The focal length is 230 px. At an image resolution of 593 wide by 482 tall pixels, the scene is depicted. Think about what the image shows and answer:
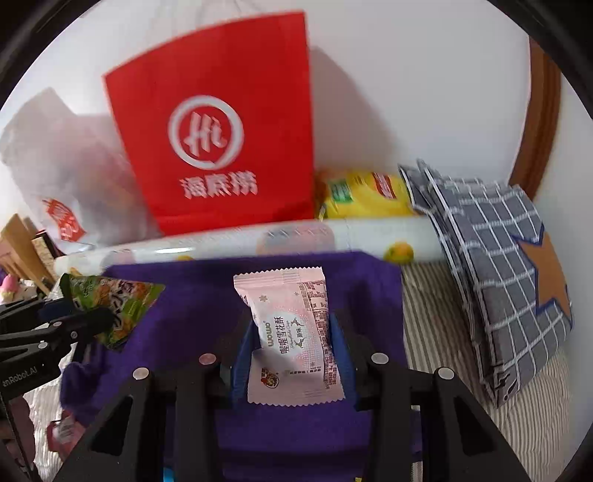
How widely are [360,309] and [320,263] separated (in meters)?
0.06

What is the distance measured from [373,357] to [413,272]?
0.21m

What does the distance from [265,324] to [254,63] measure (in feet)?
0.68

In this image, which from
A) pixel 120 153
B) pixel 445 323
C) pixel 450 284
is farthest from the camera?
pixel 120 153

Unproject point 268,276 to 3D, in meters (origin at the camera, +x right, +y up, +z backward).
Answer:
(-0.013, -0.010, -0.129)

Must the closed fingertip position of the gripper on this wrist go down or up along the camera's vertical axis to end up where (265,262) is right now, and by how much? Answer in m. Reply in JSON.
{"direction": "up", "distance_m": 0.032}

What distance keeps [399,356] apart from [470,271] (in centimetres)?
11.2

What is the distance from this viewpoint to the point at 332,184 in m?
0.30

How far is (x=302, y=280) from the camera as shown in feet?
0.43

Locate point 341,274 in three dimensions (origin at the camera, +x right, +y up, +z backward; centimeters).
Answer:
(5.1, -1.8, -23.3)

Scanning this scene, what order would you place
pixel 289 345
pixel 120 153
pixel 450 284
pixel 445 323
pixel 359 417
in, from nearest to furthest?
pixel 289 345 < pixel 359 417 < pixel 445 323 < pixel 450 284 < pixel 120 153

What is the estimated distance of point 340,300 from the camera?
0.739 feet

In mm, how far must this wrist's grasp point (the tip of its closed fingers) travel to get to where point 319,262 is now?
113

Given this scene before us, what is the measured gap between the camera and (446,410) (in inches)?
1.82

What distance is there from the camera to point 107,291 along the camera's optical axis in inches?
4.93

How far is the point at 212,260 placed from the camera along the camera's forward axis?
0.24 m

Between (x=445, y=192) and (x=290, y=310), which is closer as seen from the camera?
(x=290, y=310)

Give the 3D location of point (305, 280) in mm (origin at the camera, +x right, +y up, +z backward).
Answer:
(8, -13, -131)

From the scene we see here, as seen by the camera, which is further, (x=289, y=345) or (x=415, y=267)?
(x=415, y=267)

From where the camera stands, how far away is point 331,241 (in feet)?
0.78

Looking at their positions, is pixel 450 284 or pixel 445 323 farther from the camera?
pixel 450 284

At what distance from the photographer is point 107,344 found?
11.3 cm

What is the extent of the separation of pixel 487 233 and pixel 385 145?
20.8cm

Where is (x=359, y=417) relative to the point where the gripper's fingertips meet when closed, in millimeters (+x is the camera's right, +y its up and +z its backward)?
(52, -90, -15)

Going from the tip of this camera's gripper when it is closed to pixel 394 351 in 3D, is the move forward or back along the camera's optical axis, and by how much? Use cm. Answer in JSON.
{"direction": "forward", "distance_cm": 3.1}

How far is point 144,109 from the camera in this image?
167mm

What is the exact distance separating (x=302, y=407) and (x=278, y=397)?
0.08m
